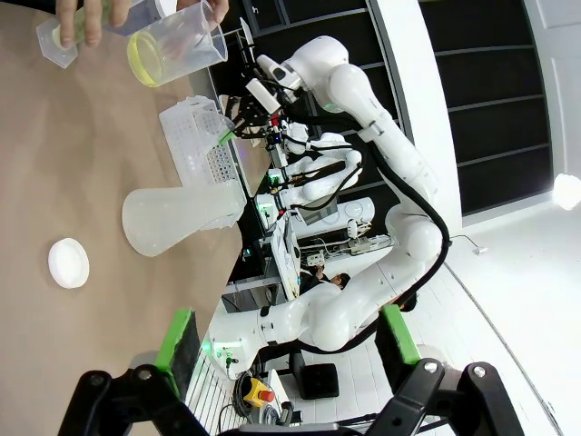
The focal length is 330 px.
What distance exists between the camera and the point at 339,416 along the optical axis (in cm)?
260.1

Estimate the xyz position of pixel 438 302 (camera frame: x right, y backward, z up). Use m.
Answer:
(1.803, -3.623, -0.945)

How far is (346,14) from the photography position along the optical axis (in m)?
4.026

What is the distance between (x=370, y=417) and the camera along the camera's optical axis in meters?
1.292

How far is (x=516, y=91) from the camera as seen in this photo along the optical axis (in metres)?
4.035

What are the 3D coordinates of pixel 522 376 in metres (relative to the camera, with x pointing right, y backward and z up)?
(2.115, -2.202, -1.382)

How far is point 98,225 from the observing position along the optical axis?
368mm

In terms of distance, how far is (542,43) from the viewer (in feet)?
11.584

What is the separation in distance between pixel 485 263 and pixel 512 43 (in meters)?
3.501

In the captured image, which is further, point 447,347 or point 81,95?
point 447,347

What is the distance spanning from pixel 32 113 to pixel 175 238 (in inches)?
10.29

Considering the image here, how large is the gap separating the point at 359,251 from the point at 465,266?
1.749m

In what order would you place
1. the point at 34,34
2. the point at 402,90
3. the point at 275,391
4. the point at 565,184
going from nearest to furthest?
the point at 34,34, the point at 275,391, the point at 565,184, the point at 402,90

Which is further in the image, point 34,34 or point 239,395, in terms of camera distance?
point 239,395

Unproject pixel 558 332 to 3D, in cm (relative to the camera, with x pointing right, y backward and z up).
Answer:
(274.8, -238.9, -111.0)

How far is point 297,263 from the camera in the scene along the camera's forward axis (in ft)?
8.979

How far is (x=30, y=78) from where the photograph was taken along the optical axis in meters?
0.265

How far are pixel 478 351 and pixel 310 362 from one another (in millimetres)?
1816

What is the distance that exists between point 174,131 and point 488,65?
5160mm

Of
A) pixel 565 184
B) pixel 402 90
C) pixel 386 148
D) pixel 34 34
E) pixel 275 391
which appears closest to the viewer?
pixel 34 34

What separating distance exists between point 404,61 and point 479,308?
334.7cm

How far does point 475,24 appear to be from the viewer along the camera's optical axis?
3711mm

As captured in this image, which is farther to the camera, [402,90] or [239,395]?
[402,90]
